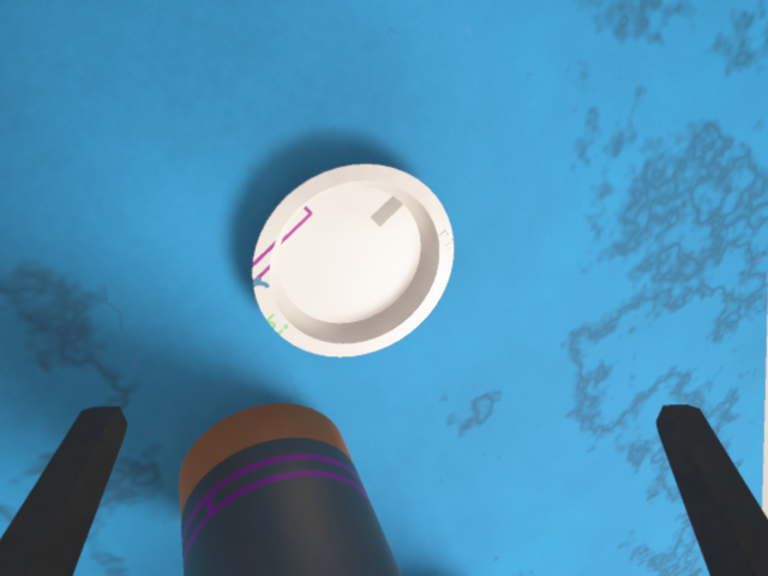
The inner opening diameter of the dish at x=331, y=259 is 4.4 cm.
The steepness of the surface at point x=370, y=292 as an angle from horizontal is 0 degrees.
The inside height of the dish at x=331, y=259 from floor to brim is 0.6 cm.
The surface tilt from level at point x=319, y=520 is 90 degrees.
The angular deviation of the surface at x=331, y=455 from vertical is 0 degrees.
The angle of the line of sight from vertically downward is 33 degrees.
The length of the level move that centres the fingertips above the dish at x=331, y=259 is 1.7 cm.
